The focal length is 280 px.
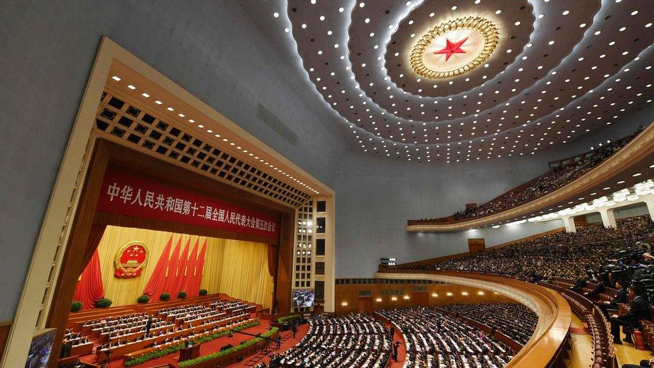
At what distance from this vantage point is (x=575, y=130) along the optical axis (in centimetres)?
1909

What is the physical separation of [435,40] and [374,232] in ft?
48.8

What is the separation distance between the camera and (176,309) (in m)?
16.2

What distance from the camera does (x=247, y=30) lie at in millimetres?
10234

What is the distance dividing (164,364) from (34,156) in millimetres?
8015

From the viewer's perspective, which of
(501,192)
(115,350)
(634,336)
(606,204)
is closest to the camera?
(634,336)

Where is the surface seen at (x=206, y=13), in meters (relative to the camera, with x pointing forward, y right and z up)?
(8.88, -3.80, 5.35)

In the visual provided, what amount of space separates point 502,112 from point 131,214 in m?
19.0

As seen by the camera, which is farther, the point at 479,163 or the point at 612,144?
the point at 479,163

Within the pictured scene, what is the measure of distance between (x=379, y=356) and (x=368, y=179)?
15130mm

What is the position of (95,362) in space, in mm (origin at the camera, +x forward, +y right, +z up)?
(9383, -7688, -5941)

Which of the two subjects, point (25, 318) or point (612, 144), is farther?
point (612, 144)

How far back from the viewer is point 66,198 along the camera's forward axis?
5.77 metres

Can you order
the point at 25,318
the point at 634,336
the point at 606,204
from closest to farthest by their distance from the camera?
1. the point at 634,336
2. the point at 25,318
3. the point at 606,204

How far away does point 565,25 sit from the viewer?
33.3 ft

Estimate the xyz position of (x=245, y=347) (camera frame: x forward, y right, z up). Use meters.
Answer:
(11.42, -3.29, -6.61)

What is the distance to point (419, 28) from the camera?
34.5 ft

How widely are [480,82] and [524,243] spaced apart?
13797 millimetres

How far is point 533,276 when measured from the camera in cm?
1159

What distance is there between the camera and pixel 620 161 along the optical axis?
29.9 feet

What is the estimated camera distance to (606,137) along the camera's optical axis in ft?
63.1

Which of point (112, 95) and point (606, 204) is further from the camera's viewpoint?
point (606, 204)

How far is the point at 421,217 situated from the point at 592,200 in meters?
11.5
